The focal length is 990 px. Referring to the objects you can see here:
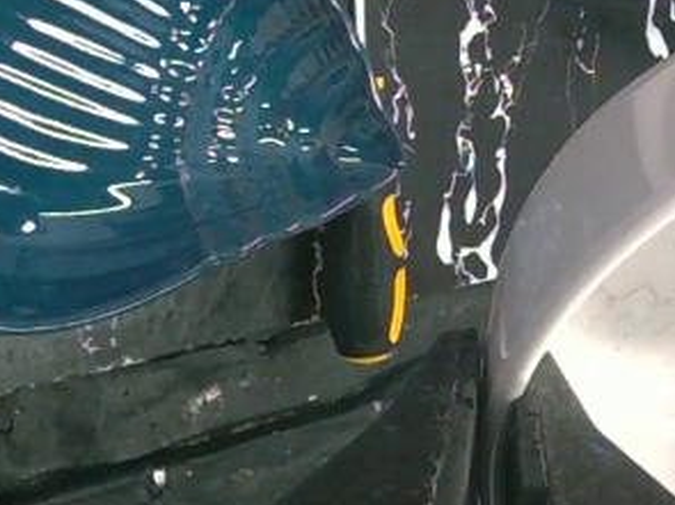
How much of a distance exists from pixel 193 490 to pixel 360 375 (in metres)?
0.082

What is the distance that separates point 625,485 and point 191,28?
9.28 inches

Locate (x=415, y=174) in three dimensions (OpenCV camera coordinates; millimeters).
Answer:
(32, -31, 389)

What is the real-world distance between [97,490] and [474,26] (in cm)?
22.0

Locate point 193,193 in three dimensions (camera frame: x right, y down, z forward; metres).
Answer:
(-0.040, -0.018, 0.302)

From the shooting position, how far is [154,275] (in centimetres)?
28.8

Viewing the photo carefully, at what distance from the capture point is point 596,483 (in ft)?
0.286

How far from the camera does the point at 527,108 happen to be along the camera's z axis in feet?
1.393

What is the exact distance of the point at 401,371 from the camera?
1.365 feet

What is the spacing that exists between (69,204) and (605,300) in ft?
0.547

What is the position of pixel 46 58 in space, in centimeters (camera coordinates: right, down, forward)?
(-7.4, -5.1, 27.3)

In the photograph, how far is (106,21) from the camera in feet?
0.921

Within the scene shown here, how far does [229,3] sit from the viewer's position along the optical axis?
0.300 metres

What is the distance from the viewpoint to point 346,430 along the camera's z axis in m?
0.397

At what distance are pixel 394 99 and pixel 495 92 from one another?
0.057m

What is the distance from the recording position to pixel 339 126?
32.8cm

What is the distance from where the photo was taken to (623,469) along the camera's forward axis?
0.295 ft
